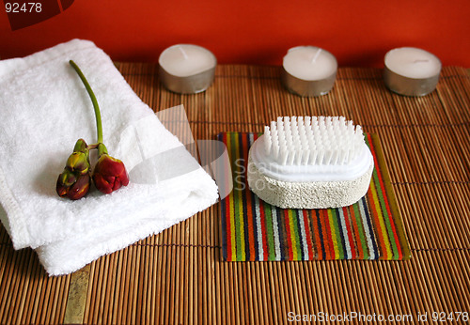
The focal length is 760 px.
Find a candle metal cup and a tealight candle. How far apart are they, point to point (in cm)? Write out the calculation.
Candle metal cup: at (412, 82), depth ≈ 51.8 cm
Tealight candle: at (187, 69), depth ≈ 51.0 cm
Difference in the image plane ≈ 15.3 cm
Depth difference = 51.8 - 51.0 = 0.8 cm
Total distance = sqrt(difference in the image plane^2 + depth difference^2) = sqrt(15.3^2 + 0.8^2) = 15.3 cm
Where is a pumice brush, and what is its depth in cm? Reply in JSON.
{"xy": [310, 162], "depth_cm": 42.4}
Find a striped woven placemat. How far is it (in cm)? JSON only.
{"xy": [308, 224], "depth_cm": 43.6}
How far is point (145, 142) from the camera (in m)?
0.43
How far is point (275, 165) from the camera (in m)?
0.42
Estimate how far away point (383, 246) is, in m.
0.43
